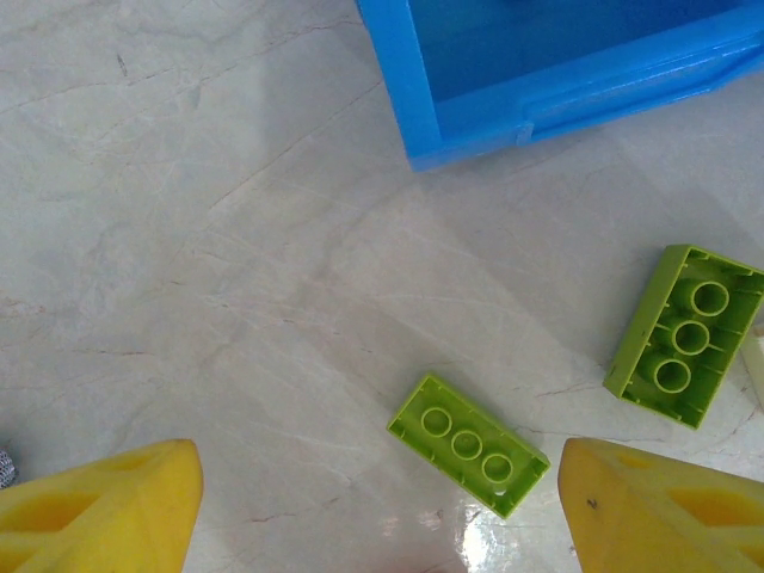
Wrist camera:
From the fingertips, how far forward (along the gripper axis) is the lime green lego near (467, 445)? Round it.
around 8 centimeters

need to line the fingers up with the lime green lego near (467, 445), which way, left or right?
right

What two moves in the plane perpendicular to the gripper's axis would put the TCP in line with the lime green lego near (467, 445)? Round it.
4 centimeters right / 8 centimeters down

